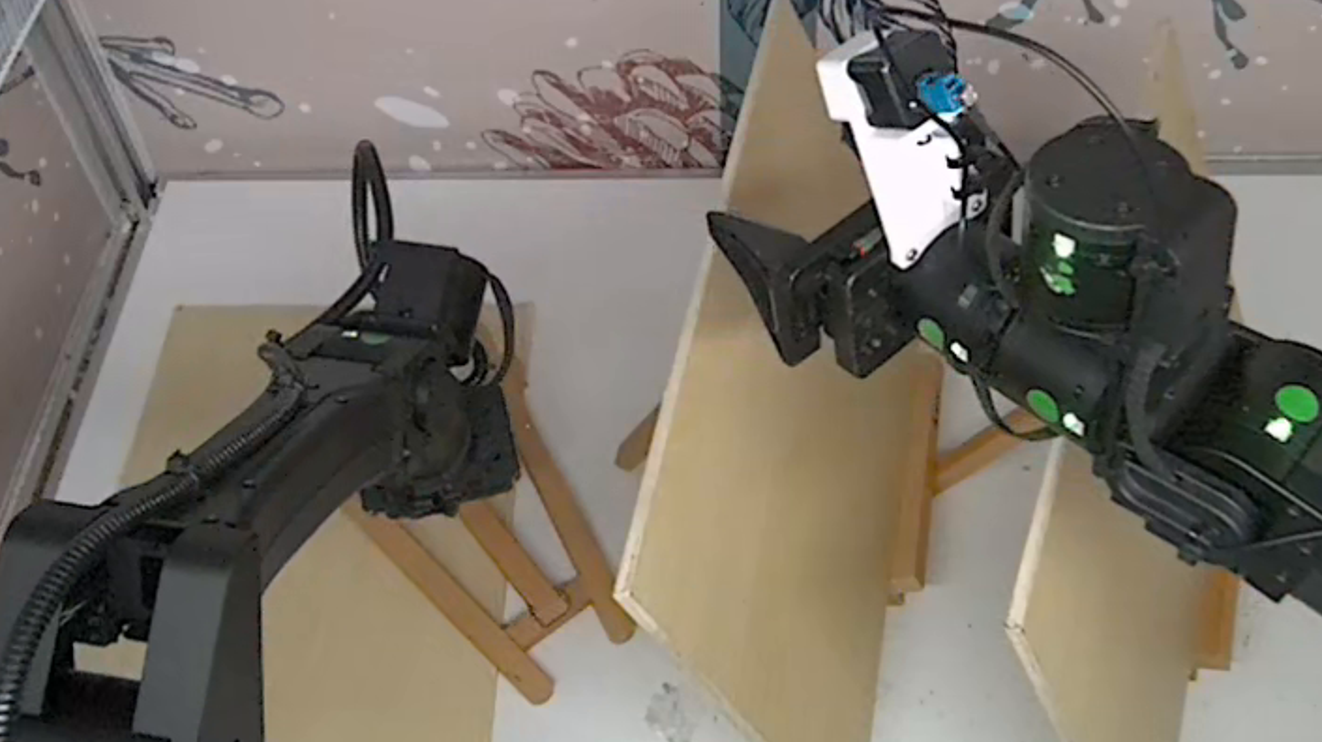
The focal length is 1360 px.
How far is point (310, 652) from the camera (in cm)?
93.7
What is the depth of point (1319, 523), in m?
0.458
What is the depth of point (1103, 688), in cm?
69.1
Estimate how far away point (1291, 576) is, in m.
0.475
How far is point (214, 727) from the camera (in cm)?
49.5
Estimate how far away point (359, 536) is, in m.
0.976
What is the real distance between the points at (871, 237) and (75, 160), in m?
0.901
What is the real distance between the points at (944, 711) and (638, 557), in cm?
36.9
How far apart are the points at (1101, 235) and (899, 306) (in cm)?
12.9
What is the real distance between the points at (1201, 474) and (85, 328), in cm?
101.2
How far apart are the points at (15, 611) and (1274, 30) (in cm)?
104.2
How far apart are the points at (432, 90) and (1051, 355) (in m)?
0.816
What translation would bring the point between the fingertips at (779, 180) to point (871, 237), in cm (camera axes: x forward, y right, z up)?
-9.0, 3.3, -3.1
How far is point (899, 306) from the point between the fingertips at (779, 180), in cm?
10.8
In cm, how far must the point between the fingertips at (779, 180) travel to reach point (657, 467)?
15.1
